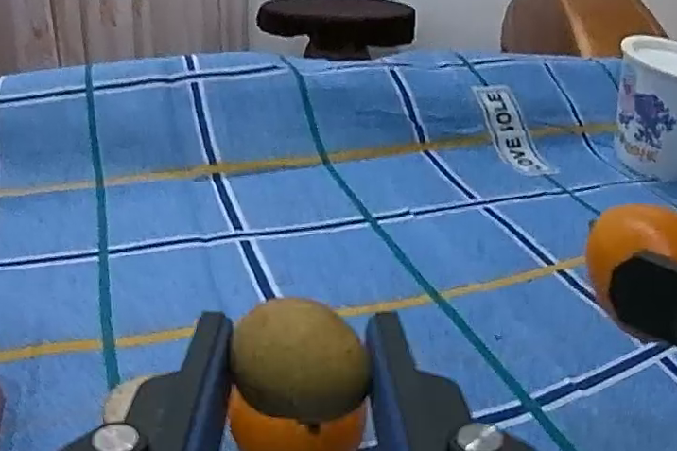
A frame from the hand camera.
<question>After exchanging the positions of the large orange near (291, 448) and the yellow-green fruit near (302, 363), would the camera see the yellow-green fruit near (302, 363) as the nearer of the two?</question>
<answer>no</answer>
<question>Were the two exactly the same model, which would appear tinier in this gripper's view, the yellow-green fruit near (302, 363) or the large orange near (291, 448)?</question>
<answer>the large orange</answer>
